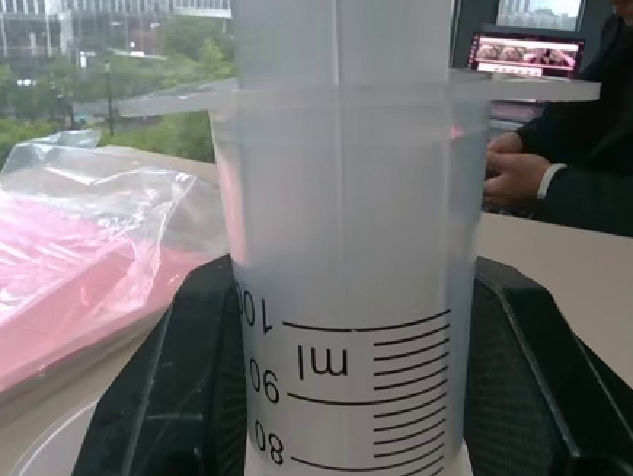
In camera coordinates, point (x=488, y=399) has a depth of 3 in.
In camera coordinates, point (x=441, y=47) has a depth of 3 in.
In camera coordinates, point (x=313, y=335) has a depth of 3 in.
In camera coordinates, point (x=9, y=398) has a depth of 10 in.
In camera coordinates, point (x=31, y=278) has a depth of 12 in.
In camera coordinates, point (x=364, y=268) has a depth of 3 in.
